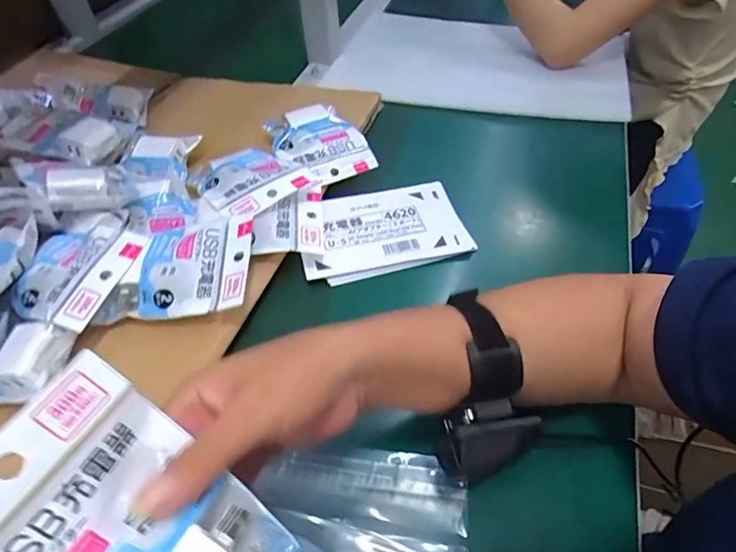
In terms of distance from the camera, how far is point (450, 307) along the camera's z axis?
0.30 meters

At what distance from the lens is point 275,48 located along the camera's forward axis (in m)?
1.00

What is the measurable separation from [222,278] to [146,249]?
2.96 inches

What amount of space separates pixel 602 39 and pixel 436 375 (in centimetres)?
71.1

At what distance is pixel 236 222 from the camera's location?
430mm

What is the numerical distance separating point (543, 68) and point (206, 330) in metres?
0.57

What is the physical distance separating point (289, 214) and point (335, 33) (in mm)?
408

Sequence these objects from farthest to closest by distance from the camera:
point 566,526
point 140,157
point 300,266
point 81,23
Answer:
1. point 81,23
2. point 140,157
3. point 300,266
4. point 566,526

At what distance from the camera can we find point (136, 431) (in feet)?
0.71

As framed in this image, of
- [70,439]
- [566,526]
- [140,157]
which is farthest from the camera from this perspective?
[140,157]

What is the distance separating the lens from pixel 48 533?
0.19 m

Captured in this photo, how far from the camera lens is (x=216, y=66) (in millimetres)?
1139

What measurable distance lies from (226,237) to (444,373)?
0.24m

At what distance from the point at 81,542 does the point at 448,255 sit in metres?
0.35

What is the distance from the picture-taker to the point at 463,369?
28.0 cm

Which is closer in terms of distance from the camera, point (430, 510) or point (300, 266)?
point (430, 510)

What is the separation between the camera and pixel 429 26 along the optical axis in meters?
0.79

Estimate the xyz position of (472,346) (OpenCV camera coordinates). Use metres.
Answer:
(0.062, 0.042, 0.285)

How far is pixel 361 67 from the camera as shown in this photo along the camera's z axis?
79.9 cm

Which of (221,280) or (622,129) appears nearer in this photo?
(221,280)

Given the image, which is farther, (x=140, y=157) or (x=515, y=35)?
(x=515, y=35)

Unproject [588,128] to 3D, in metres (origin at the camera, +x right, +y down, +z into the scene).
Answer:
(0.264, -0.176, 0.573)

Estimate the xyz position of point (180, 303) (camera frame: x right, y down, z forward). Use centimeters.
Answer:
(-15.0, 2.2, 38.8)
